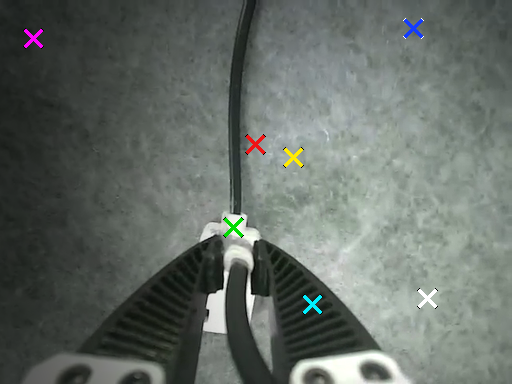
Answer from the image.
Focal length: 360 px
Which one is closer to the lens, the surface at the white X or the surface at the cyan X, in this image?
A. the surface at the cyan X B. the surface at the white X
A

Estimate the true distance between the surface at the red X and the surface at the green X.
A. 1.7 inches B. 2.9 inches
A

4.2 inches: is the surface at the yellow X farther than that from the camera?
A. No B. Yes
B

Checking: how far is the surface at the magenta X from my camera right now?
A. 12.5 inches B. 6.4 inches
B

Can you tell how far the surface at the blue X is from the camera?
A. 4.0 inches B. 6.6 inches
B

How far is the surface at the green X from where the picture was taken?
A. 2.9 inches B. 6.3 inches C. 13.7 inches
B

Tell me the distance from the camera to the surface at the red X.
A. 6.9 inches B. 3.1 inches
A

